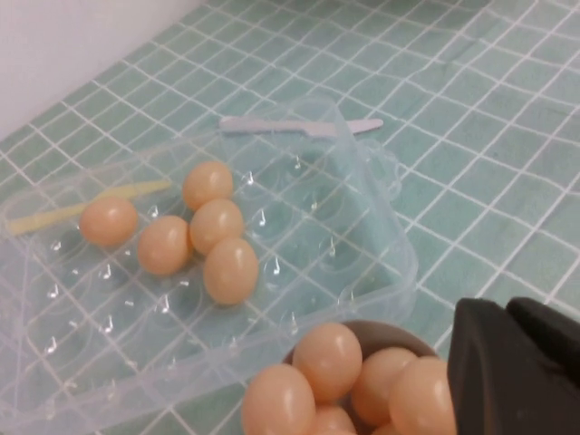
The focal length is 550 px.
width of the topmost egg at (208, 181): 0.05m.
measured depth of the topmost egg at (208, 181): 0.48m.
